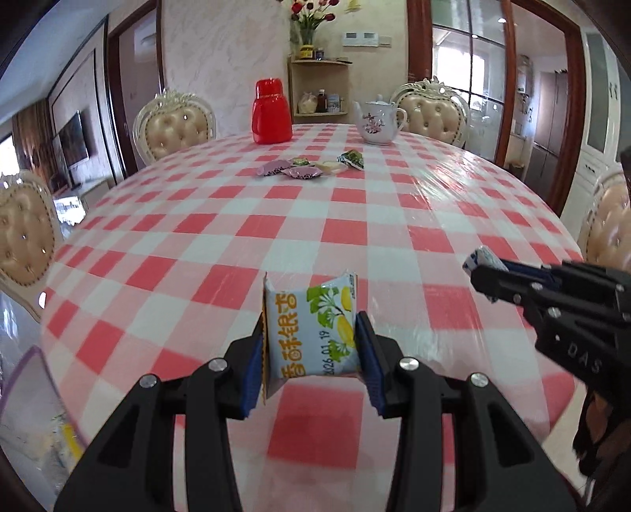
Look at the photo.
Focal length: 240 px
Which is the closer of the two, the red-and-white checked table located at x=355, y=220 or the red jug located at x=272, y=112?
red-and-white checked table
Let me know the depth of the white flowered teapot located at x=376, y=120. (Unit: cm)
64.9
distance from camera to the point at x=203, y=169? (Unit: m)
0.565
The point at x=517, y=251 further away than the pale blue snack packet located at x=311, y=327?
yep
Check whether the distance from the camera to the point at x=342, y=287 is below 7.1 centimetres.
nope
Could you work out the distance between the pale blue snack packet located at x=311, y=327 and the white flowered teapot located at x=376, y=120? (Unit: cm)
74.3
